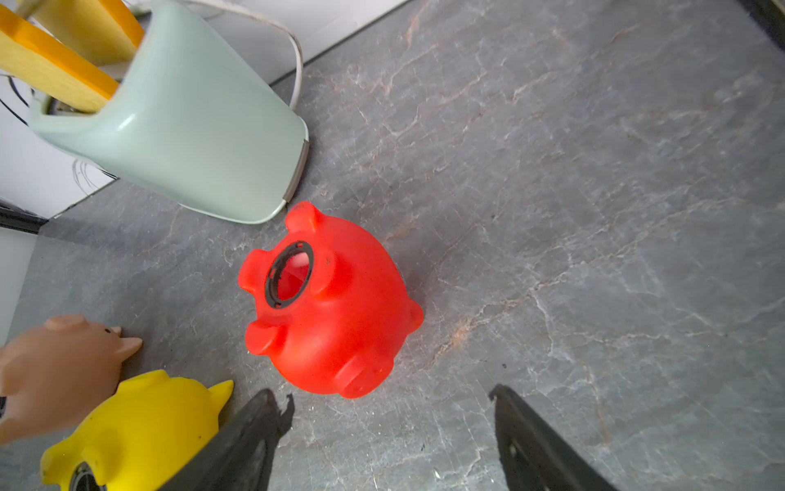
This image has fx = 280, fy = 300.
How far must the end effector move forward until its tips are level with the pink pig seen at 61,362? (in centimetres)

In the pointing direction, the distance still to close between the jaws and the pink pig seen at 61,362 is 14.7 centimetres.

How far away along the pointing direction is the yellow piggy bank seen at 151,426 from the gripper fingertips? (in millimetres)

Moving straight along its axis, the tool tip reaches the level of the yellow piggy bank seen at 151,426 after 67 millimetres.

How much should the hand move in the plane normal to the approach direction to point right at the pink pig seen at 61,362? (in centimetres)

Aligning the claw with the pink pig seen at 61,362 in gripper coordinates takes 35.2 centimetres left and 15.2 centimetres down.

